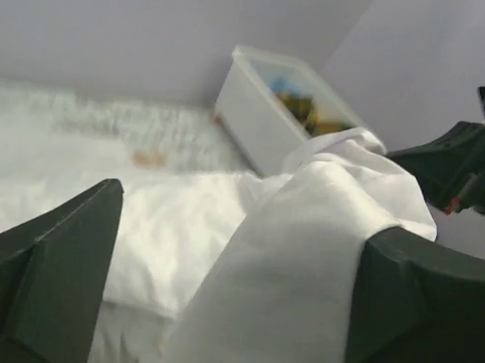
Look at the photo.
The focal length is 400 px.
### How far would the fingers have to move in a straight line to touch the white cloth at pixel x=266, y=316? I need it in cm.
~4.9 cm.

